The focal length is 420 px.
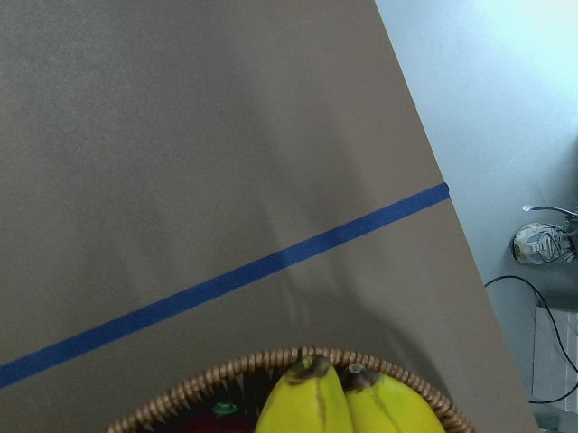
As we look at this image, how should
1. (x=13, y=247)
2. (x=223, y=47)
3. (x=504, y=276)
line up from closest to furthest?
(x=13, y=247)
(x=223, y=47)
(x=504, y=276)

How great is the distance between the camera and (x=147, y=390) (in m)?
0.214

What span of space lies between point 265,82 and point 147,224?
0.335ft

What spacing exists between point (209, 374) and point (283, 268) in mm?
73

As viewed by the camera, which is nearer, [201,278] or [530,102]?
[201,278]

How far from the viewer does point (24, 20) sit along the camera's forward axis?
0.697ft

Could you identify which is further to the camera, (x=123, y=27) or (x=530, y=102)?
(x=530, y=102)

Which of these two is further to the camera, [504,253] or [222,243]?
[504,253]

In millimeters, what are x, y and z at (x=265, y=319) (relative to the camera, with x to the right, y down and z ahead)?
(-13, 57, 228)

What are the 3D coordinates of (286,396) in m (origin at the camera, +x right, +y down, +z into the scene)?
(-0.001, 0.063, 0.145)

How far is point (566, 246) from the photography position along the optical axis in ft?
4.036

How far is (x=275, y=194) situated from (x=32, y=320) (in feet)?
0.455

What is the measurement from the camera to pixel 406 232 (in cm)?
24.9

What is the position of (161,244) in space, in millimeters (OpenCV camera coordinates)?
(-68, 15, 220)

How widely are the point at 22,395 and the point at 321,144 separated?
20.1 centimetres

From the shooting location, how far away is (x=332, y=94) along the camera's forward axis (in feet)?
0.803

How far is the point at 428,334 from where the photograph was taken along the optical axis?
247 millimetres

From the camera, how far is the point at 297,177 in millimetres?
237

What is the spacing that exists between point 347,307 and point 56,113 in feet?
0.613

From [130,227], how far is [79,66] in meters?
0.088

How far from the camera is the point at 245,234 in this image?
229 millimetres

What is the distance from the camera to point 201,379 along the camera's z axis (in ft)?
0.584

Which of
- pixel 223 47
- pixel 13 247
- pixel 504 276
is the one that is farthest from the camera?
pixel 504 276
